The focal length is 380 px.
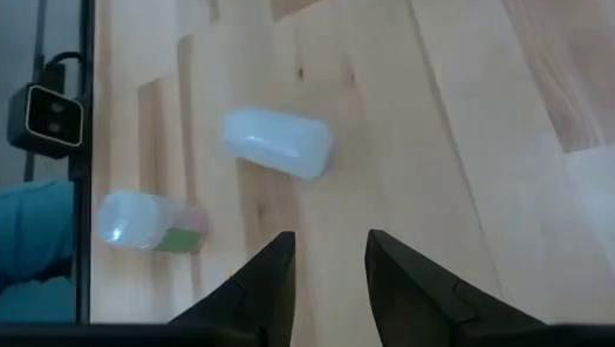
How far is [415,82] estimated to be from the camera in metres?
0.219

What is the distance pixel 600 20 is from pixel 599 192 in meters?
0.086

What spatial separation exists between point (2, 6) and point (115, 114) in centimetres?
279.0

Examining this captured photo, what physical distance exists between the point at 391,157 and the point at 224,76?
141 millimetres

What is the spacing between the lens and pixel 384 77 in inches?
8.94

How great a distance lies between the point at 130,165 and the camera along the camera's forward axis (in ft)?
0.968

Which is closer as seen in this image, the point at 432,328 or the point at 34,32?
the point at 432,328

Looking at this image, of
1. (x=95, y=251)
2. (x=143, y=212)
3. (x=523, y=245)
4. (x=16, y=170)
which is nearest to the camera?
(x=523, y=245)

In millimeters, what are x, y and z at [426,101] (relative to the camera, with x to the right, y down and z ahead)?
(66, -40, 213)

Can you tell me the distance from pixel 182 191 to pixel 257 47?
11.6 cm

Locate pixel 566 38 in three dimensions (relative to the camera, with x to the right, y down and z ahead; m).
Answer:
(0.129, -0.067, 0.193)

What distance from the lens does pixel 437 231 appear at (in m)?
0.193

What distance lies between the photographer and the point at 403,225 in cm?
20.1

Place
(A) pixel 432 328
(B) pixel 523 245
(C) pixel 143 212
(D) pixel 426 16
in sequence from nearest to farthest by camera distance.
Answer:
(A) pixel 432 328 → (B) pixel 523 245 → (C) pixel 143 212 → (D) pixel 426 16

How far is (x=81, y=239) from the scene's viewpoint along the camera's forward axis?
299mm

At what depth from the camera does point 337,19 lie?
25.2 cm

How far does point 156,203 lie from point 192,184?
0.168ft

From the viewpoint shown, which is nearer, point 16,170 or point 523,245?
point 523,245

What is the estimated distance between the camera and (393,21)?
9.24 inches

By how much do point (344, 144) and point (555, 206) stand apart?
0.359ft

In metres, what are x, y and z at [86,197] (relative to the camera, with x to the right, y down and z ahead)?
(-0.184, 0.020, 0.308)

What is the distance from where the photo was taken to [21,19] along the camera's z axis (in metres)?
2.164

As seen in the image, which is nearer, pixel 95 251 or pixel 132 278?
pixel 132 278
